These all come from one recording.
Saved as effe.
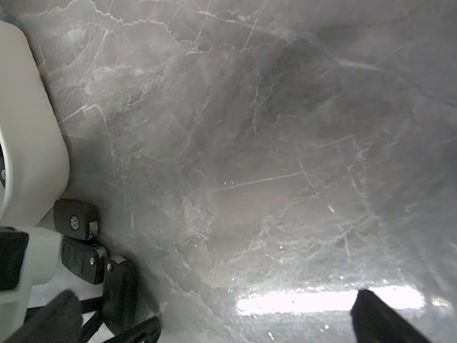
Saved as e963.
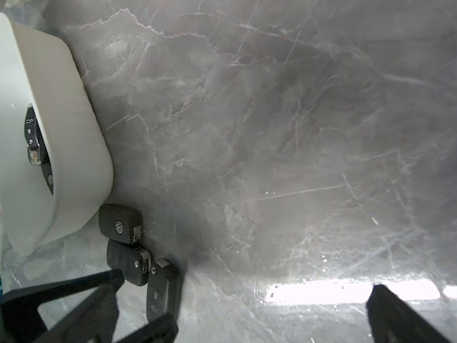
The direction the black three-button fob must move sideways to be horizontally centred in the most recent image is right.
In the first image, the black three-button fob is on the left.
